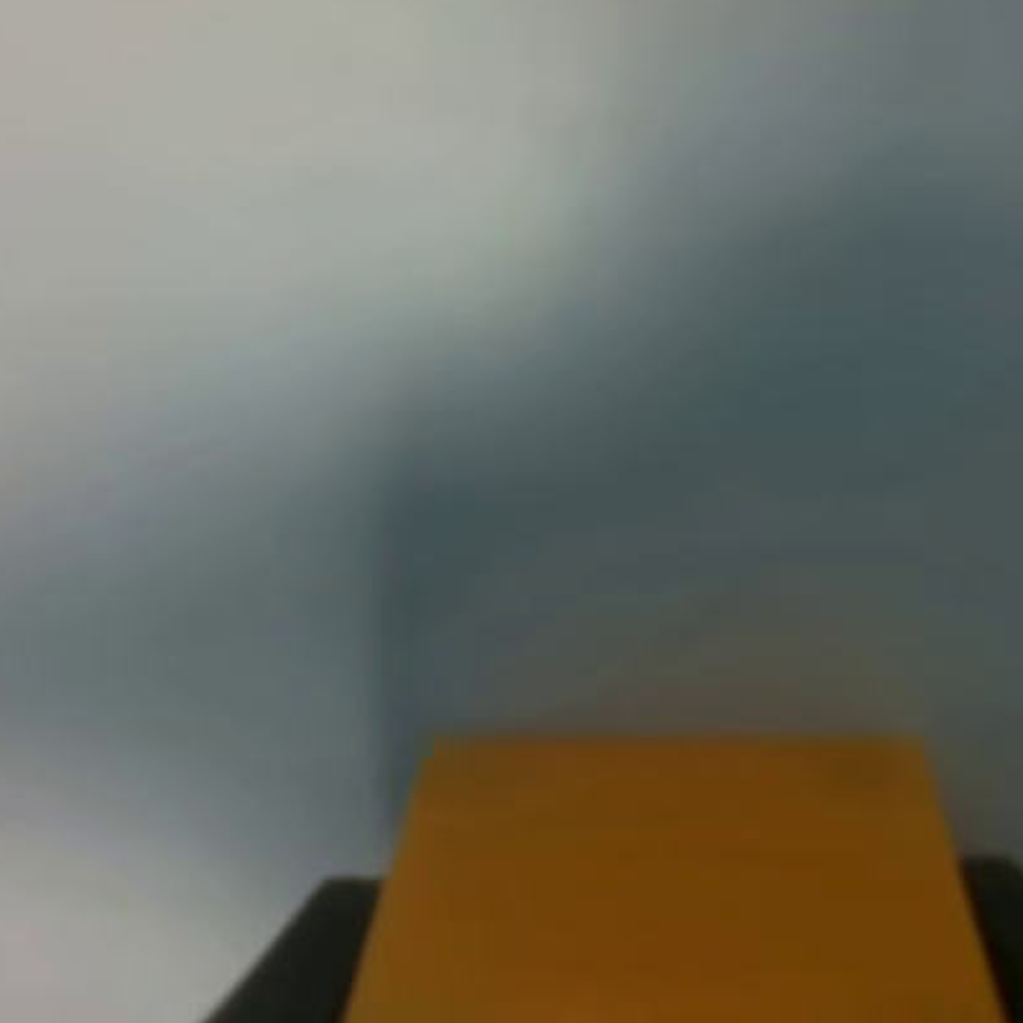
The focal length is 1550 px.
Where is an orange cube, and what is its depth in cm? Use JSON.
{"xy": [651, 950], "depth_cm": 11.1}
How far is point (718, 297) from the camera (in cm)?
11.3
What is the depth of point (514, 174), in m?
0.111
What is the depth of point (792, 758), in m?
0.129
